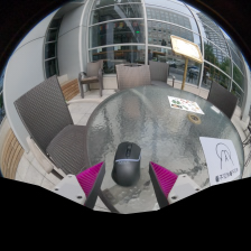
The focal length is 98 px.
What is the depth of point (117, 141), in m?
0.291
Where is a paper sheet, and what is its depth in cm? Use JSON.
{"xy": [185, 103], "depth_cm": 49.1}
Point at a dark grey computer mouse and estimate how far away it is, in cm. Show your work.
Pixel: (127, 164)
Edges: (113, 163), (139, 165)
Apparent size = √((139 - 113)² + (165 - 163)²) = 26 px
True size ≈ 5.5 cm
Distance = focal length × true size / apparent size = 98 × 5.5 / 26 = 20.7 cm
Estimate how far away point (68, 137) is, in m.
0.767
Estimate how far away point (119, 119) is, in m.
0.380
